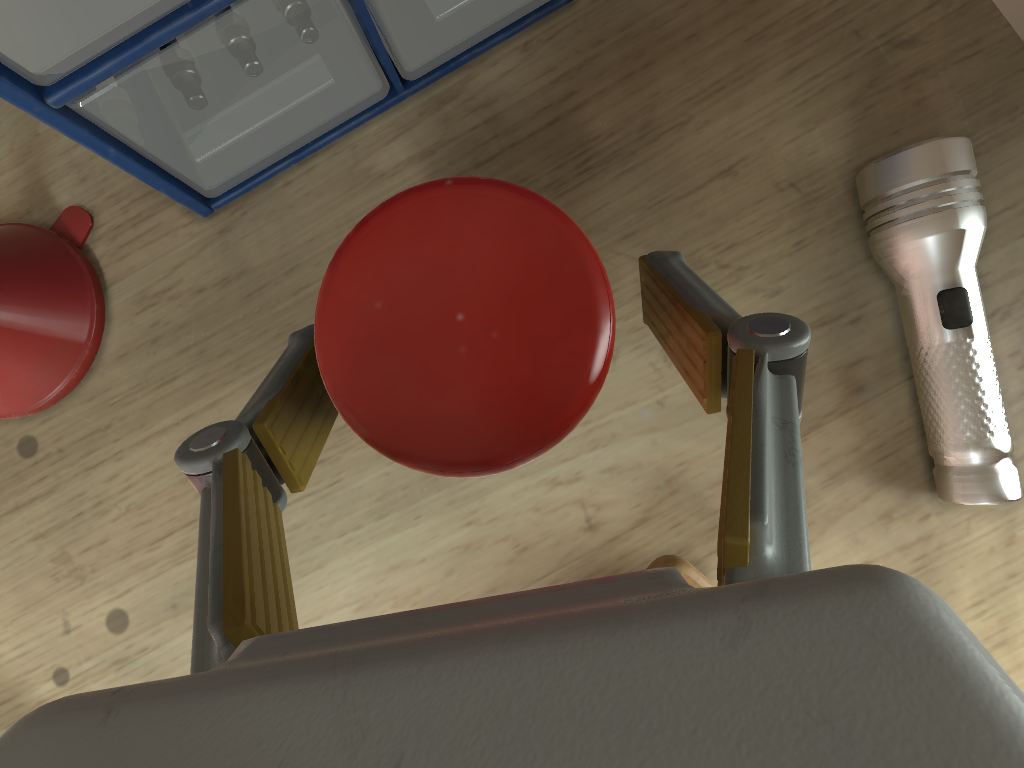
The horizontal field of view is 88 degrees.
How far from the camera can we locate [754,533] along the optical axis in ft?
0.254

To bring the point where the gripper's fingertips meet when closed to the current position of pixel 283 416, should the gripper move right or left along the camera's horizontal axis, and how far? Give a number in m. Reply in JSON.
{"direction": "left", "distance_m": 0.052}

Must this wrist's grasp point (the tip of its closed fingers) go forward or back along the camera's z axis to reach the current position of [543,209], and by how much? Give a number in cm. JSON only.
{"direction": "back", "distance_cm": 6.5}

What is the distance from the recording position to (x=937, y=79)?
275 millimetres

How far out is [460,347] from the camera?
0.347ft

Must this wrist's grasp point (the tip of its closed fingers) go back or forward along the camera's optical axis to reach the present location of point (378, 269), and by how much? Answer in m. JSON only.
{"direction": "back", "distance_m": 0.063}

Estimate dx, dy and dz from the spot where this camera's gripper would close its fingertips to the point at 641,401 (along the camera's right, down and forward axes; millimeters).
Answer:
(75, 24, 103)

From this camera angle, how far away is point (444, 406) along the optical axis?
10.5 centimetres

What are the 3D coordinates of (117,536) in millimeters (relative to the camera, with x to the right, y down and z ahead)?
(-220, 85, 294)

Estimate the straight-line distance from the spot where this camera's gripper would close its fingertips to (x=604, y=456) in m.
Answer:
0.128

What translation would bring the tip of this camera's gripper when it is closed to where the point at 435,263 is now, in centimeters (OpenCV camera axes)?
(-0.8, -0.9, -6.4)

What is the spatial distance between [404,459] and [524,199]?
2.29 inches

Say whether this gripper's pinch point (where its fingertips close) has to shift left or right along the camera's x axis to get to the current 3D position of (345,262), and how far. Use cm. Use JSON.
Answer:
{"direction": "left", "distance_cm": 2.7}

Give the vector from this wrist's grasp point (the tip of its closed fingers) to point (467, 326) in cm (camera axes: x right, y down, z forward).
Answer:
(-0.1, 0.4, -6.6)

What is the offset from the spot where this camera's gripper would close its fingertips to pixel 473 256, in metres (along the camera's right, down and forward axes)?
(0.000, -0.011, -0.064)

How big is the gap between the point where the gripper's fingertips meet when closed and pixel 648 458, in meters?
0.138

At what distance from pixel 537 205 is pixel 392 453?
5.8 cm

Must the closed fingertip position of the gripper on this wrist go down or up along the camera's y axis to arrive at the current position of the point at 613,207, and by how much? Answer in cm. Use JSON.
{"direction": "up", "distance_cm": 8.0}

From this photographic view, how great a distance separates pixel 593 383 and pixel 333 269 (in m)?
0.059

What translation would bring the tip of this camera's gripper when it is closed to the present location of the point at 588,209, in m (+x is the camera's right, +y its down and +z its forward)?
(0.049, -0.079, 0.114)
